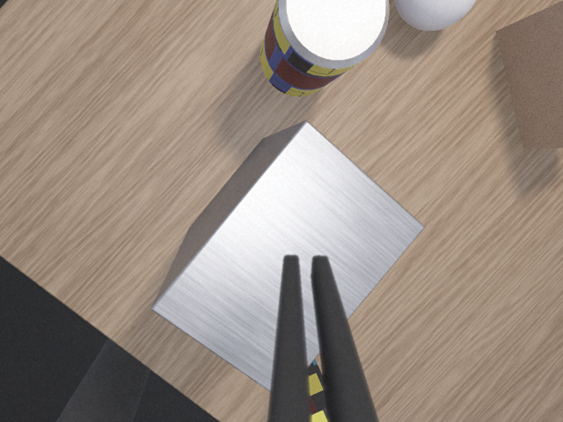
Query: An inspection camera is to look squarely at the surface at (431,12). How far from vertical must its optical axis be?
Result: 62°.
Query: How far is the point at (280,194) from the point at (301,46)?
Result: 10.6 cm.
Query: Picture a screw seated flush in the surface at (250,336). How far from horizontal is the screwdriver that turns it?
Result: 90°.
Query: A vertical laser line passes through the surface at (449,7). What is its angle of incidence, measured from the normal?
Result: 49°.
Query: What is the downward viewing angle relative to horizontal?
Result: 78°.
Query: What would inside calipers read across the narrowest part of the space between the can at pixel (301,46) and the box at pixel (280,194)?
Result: 4.3 cm.
